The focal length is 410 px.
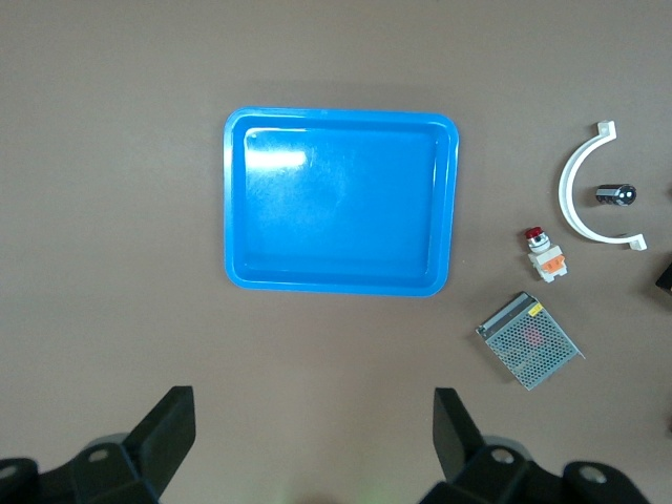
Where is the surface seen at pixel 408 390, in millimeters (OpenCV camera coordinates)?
(115, 221, 673)

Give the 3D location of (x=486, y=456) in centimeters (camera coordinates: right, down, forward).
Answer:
(3.9, 5.2, 10.6)

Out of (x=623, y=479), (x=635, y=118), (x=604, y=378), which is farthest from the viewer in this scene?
(x=604, y=378)

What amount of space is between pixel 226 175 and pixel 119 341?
0.34 m

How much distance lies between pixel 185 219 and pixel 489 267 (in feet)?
1.57

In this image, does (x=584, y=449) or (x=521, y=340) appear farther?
(x=584, y=449)

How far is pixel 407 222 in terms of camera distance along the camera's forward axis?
62.3 centimetres

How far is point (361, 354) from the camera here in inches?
26.12

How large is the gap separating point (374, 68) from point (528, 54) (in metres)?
0.22

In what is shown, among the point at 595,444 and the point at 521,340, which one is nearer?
the point at 521,340

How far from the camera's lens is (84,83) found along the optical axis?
596 millimetres

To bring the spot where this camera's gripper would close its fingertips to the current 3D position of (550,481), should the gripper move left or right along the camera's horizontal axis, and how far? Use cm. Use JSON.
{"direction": "right", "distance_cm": 6.4}

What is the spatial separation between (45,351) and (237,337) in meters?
0.33

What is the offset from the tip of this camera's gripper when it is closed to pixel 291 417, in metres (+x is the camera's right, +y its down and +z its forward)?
(-0.071, 0.210, 0.522)

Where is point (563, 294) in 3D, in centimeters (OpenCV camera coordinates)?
(35.4, 6.0, 63.9)

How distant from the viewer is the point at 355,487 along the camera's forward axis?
2.324ft

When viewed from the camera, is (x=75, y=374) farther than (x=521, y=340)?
Yes

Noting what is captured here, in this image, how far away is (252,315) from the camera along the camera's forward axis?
0.66 m

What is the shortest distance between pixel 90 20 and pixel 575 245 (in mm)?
793

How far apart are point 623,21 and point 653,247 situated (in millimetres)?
332

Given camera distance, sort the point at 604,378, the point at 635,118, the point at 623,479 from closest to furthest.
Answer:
1. the point at 623,479
2. the point at 635,118
3. the point at 604,378

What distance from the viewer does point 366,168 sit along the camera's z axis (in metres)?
0.61

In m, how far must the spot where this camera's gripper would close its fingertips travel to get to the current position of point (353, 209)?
0.48

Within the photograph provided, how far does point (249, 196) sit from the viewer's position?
2.036 ft

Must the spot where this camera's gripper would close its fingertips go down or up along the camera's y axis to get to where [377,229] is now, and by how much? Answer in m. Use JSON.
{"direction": "up", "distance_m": 0.104}

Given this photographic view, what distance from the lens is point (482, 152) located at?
603 mm

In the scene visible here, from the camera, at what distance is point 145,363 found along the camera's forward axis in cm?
67.4
